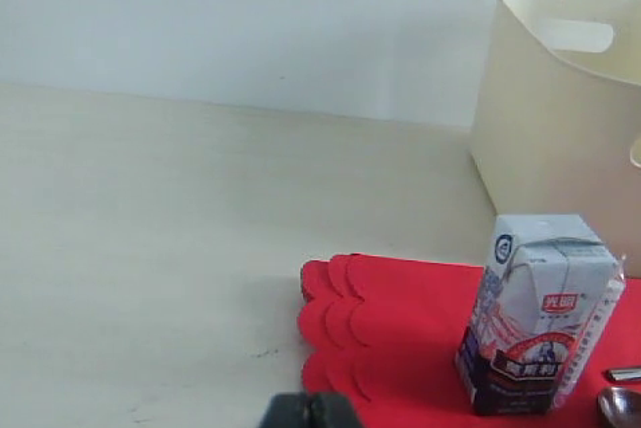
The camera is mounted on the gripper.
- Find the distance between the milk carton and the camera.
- 29.4 cm
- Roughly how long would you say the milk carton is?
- 10.6 cm
